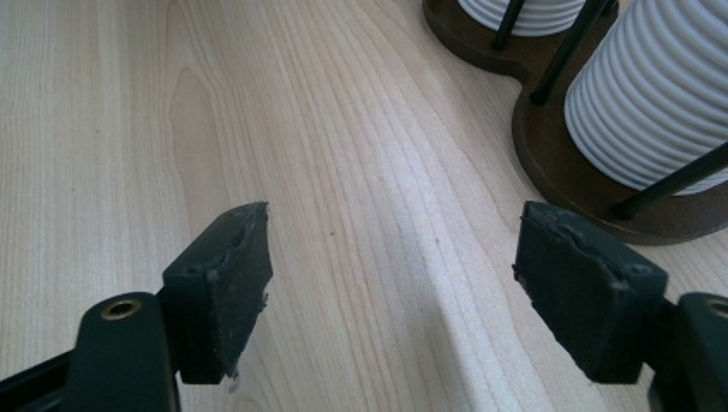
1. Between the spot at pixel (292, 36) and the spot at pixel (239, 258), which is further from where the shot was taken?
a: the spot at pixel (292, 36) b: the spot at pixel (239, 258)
a
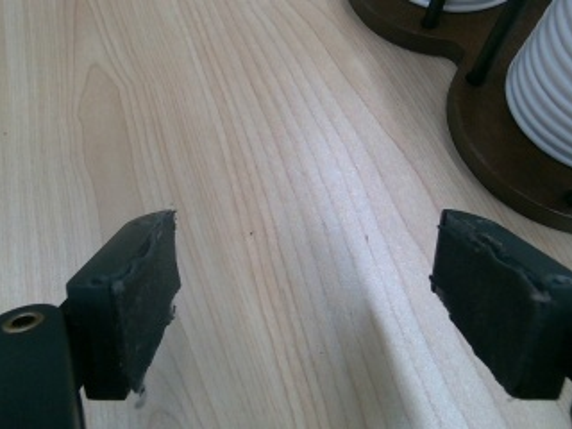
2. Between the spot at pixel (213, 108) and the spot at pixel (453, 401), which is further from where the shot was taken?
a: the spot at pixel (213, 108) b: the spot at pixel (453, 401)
a
